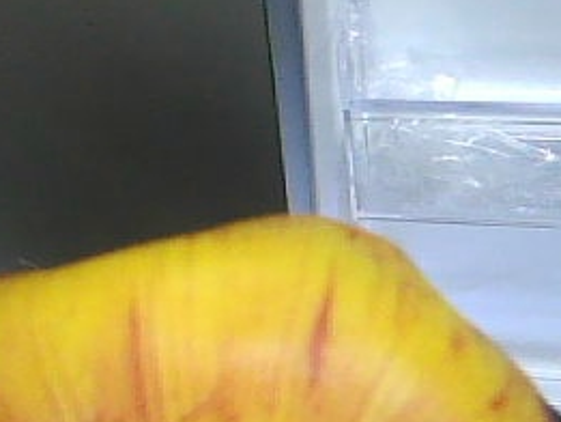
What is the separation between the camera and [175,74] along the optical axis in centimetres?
152.0

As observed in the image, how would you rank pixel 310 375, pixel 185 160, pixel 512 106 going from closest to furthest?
1. pixel 310 375
2. pixel 512 106
3. pixel 185 160

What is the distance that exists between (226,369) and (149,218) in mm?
1286

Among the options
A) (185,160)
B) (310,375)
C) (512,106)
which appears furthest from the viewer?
(185,160)

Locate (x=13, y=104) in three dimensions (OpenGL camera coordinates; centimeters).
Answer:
(-39.1, 15.6, -153.0)

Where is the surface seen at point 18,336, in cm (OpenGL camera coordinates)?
(-2.1, -1.0, -8.3)

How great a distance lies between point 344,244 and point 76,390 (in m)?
0.03

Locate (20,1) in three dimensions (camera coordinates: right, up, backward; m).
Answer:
(-0.406, 0.328, -1.629)

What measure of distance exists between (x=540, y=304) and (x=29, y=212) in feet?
2.93

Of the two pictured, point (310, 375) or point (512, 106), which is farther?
point (512, 106)

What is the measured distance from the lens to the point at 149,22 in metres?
1.60

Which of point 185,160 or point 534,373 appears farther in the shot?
point 185,160

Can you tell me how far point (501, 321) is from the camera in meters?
0.64

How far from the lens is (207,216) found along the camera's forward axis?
133.7cm

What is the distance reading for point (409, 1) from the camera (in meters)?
0.52

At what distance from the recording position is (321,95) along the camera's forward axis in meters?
0.52

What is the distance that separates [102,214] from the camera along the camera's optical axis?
53.86 inches

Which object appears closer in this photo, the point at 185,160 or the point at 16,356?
the point at 16,356

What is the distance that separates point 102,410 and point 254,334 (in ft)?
0.04

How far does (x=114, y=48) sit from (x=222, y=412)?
1537 mm

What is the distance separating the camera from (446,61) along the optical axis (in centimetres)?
54.6

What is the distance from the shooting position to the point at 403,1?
51.9 cm
